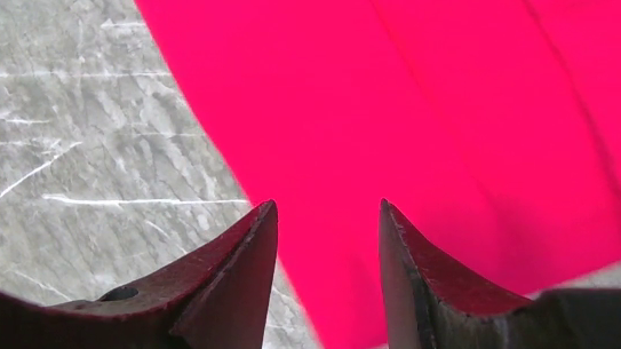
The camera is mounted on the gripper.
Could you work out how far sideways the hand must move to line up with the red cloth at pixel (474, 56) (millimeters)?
69 mm right.
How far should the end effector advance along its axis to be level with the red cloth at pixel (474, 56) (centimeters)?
9.7 cm.
